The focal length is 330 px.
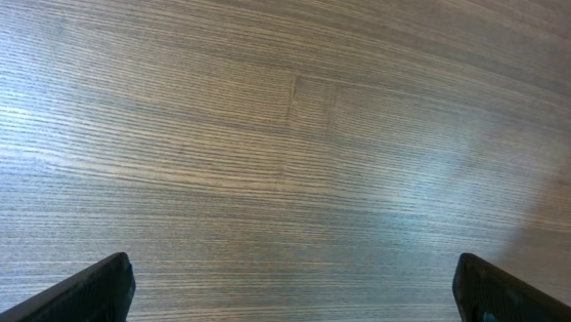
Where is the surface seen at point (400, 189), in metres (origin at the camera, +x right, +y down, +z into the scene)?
(0.104, 0.025, 0.296)

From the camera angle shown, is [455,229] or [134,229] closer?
[134,229]

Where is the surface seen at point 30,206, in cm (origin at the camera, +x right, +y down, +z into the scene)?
(-16.3, 2.9, 21.7)

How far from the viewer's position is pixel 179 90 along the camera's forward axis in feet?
0.801

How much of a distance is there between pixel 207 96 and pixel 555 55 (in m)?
0.386

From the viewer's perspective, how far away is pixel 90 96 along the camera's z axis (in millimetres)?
228

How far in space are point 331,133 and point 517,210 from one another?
0.224m

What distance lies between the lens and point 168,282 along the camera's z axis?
23.9 cm

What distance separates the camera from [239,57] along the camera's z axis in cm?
25.7

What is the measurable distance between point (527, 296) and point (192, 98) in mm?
228

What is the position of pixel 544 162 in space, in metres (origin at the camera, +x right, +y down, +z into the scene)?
(0.283, 0.002, 0.350)

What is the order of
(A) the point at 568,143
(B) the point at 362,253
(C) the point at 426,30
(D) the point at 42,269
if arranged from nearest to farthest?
(D) the point at 42,269, (B) the point at 362,253, (C) the point at 426,30, (A) the point at 568,143

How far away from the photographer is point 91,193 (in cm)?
22.7

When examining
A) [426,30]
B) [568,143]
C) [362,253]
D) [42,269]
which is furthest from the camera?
[568,143]

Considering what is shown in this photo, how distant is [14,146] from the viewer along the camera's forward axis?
215 millimetres

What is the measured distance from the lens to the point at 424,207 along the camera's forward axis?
303 mm

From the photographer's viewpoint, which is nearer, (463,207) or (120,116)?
(120,116)

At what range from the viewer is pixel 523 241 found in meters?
0.338

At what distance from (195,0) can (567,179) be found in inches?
16.72

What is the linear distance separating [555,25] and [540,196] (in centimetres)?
19.5

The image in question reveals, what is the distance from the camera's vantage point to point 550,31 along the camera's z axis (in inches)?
14.05

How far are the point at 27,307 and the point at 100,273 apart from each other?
0.017 metres

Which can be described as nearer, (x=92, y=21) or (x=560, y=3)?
(x=92, y=21)
